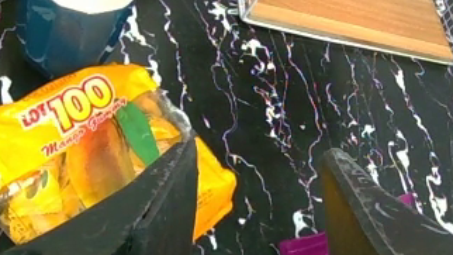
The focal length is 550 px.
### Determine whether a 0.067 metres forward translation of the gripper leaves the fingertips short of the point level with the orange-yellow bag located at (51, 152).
yes

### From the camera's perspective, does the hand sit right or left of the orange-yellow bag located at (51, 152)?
right

